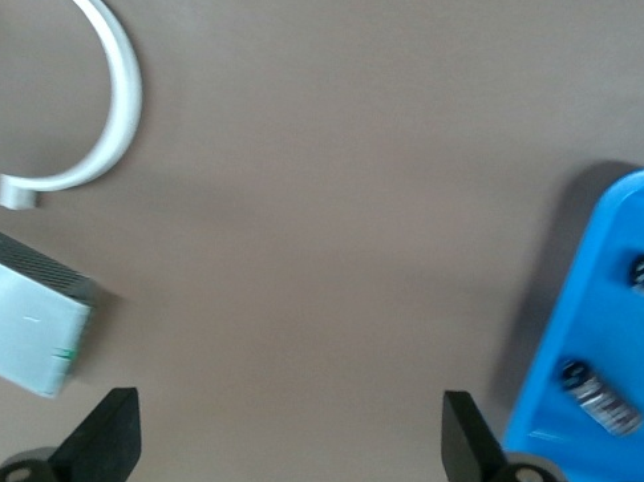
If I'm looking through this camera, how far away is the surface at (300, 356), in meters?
0.441
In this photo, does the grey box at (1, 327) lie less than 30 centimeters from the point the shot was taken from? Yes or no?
no
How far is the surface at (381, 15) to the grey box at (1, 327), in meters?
0.380
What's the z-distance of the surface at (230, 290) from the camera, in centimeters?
42.7
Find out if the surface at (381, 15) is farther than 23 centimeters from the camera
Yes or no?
yes
